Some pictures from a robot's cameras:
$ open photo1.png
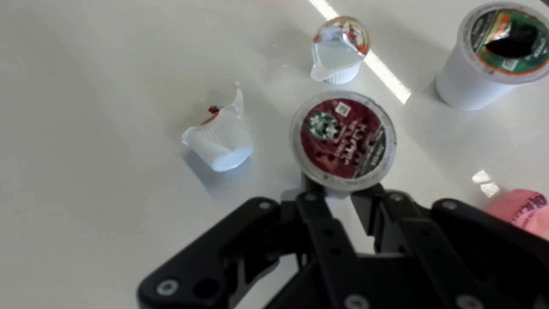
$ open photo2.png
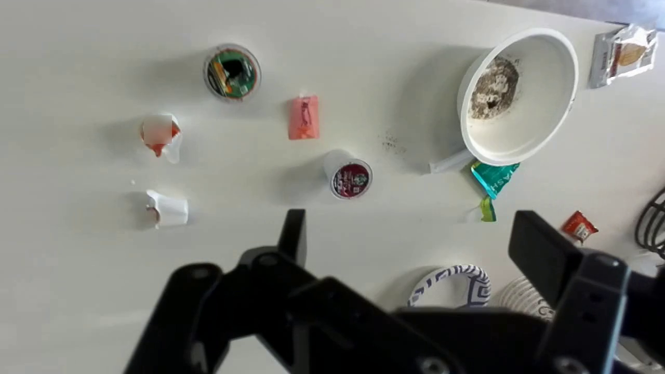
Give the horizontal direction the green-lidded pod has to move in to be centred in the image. right
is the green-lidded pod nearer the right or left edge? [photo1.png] right
